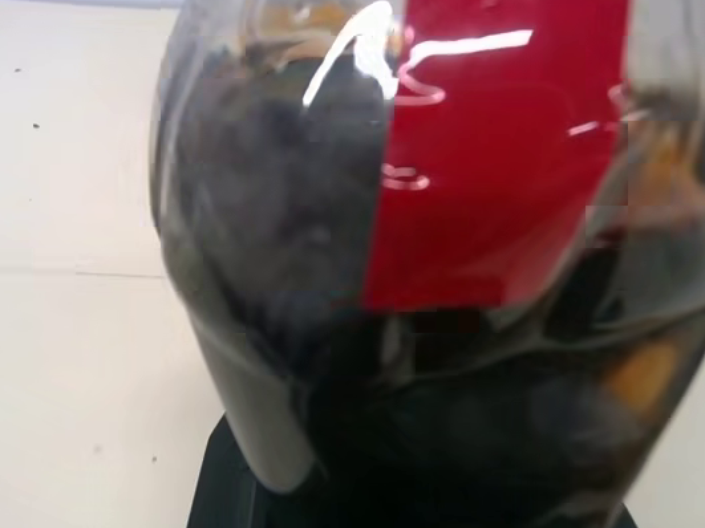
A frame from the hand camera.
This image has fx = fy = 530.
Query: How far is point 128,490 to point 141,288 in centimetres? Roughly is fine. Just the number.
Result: 8
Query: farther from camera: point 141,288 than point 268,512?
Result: yes
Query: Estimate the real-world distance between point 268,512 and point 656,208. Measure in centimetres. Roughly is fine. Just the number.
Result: 14
